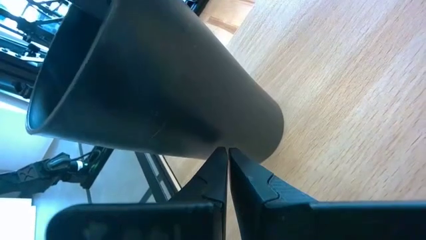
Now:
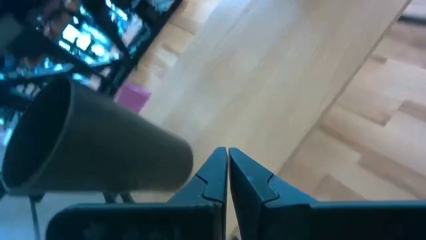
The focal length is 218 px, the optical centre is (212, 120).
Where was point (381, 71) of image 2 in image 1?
out of view
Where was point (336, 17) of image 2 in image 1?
out of view
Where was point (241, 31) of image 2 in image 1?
out of view
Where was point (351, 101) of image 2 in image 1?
out of view
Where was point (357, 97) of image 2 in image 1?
out of view
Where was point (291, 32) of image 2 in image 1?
out of view
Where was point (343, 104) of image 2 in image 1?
out of view
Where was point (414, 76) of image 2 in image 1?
out of view
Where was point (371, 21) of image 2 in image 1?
out of view
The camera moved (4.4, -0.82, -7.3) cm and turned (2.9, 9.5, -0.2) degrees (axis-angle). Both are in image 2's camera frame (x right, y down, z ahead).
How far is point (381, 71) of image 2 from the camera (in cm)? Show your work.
In image 1: out of view, so can't triangulate
Depth: about 29.2 cm
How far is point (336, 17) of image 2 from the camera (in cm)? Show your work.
In image 1: out of view, so can't triangulate
Depth: about 19.0 cm
